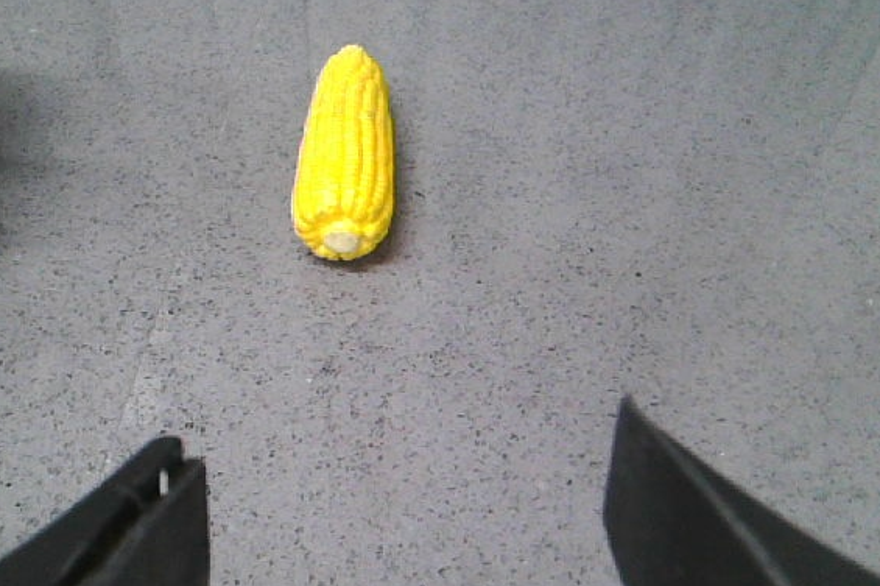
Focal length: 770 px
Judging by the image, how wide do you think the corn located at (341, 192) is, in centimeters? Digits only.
4.9

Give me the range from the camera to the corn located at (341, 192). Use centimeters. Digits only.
37.1

